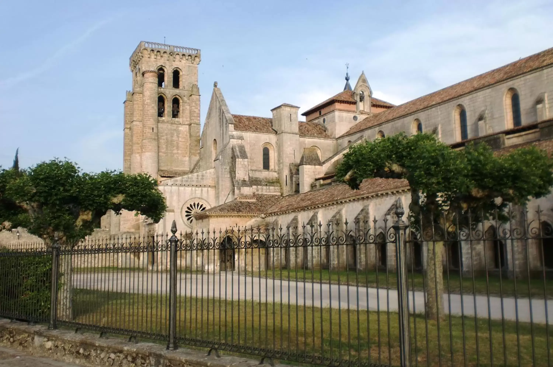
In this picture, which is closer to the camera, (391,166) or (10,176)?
(391,166)

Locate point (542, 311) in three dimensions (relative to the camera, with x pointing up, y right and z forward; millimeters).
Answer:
(-3114, 6481, 13328)

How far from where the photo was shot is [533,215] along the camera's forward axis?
2083 centimetres

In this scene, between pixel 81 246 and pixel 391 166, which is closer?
pixel 81 246

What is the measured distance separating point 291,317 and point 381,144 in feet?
16.6

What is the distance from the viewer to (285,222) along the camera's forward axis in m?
35.8

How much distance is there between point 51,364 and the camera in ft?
33.8

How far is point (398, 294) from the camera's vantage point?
637 centimetres

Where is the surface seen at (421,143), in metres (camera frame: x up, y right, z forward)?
(1.07, 3.86, 14.51)

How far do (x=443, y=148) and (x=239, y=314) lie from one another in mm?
8862

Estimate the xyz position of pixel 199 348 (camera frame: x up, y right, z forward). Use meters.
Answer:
(-3.13, -1.46, 10.35)

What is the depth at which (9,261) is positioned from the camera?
13.1 meters

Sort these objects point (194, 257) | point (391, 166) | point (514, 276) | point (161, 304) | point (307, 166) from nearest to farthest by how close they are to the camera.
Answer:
point (514, 276) → point (161, 304) → point (391, 166) → point (194, 257) → point (307, 166)

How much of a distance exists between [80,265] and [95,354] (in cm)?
174

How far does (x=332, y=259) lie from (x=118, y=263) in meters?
21.2

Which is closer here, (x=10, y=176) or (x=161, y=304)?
(x=161, y=304)

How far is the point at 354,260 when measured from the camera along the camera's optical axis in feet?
101

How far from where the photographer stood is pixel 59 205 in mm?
17141

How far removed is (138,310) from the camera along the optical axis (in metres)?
9.58

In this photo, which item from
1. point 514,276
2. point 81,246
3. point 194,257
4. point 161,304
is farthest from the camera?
point 194,257

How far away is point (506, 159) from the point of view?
15781 mm

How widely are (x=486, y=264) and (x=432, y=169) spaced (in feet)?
27.7

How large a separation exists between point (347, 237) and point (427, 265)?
24.0 feet
